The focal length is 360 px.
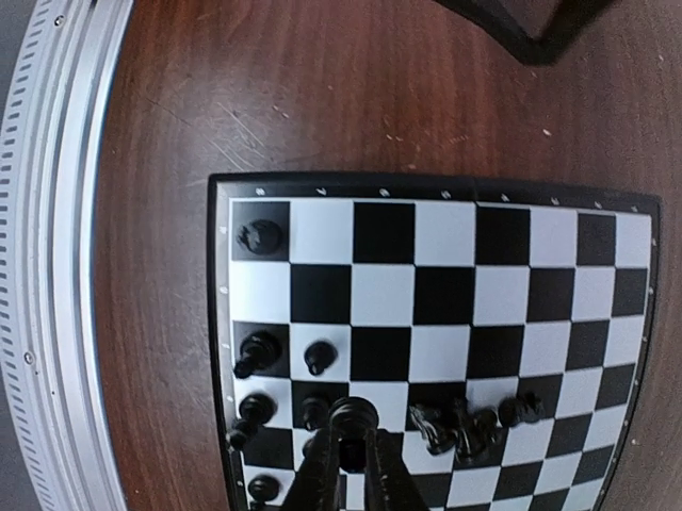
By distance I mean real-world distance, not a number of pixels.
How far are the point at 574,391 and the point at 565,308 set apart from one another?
56mm

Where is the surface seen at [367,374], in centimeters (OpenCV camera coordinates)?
(1.1, 6.4, 18.3)

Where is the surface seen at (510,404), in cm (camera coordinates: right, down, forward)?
(9.2, 8.4, 17.5)

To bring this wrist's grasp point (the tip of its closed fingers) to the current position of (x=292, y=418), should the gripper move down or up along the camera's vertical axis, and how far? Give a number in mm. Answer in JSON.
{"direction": "down", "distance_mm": 38}

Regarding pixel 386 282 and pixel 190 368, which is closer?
pixel 386 282

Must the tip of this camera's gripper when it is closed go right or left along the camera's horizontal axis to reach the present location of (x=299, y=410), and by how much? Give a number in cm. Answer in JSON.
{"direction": "left", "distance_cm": 2.7}

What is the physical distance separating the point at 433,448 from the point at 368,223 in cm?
12.6

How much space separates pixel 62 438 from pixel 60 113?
0.261 meters

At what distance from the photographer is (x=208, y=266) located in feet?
0.604

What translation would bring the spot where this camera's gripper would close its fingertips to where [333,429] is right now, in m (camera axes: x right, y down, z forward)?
(-0.005, -0.005, 0.001)

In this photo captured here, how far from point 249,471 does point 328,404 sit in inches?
2.84

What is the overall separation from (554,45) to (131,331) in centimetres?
26.8

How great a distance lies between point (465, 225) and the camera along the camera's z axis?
0.178m

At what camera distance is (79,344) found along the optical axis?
206mm

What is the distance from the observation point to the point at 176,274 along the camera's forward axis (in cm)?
20.0

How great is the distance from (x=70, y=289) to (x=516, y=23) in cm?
29.3

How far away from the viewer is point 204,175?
0.197 m

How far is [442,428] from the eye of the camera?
6.83 inches

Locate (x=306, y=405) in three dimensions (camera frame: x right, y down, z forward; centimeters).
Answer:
(-2.2, 8.2, 18.2)

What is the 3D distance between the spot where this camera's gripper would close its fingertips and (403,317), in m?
0.096

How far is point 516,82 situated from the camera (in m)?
0.189

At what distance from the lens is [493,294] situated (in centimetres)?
18.0

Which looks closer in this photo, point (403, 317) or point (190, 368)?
point (403, 317)

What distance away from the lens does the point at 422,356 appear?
0.598ft
